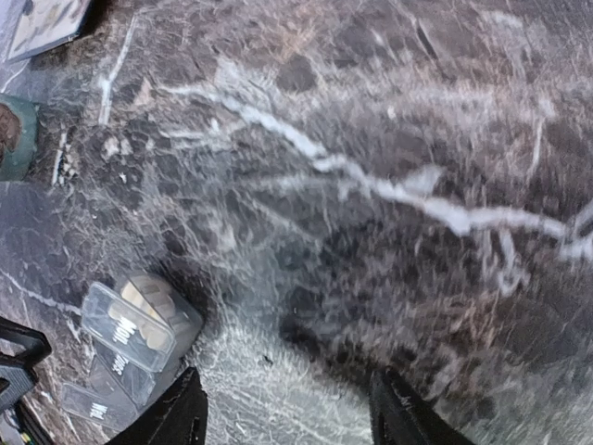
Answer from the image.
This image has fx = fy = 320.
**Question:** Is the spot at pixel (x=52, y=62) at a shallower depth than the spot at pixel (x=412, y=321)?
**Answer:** no

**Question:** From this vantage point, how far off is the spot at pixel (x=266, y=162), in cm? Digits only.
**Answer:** 11.5

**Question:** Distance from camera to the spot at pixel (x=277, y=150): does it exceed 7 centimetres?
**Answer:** yes

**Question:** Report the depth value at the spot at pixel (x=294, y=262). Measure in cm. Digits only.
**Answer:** 11.2

